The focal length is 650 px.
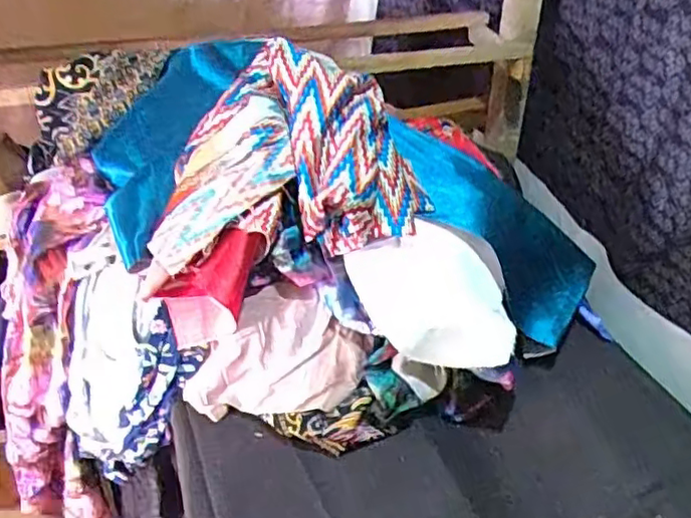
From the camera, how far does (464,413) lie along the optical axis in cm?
64.5

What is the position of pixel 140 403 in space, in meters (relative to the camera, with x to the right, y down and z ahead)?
(-0.206, 0.145, 0.644)

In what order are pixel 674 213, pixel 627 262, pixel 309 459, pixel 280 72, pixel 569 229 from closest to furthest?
pixel 309 459, pixel 280 72, pixel 674 213, pixel 627 262, pixel 569 229

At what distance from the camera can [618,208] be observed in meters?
0.94

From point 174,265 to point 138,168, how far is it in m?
0.16

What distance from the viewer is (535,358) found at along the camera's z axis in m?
0.68

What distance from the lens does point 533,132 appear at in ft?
3.74

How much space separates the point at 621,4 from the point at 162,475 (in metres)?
0.86

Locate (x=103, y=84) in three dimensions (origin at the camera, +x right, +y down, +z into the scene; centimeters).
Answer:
(-31.8, -23.0, 84.3)

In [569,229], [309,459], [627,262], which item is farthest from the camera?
[569,229]

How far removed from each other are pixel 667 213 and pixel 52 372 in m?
0.75

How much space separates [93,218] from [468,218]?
392mm

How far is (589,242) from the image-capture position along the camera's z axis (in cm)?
99.4

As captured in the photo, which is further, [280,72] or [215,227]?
[280,72]

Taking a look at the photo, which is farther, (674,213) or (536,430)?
(674,213)

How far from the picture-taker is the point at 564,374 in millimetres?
679

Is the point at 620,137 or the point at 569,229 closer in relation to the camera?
the point at 620,137

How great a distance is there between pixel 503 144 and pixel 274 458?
78.8cm

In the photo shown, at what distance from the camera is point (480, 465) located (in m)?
0.59

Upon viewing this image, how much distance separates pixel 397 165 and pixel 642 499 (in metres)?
0.37

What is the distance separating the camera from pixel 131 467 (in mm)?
713

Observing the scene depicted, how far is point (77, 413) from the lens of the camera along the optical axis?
0.70 metres

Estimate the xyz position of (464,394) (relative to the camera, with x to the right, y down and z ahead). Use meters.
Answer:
(0.119, 0.136, 0.658)
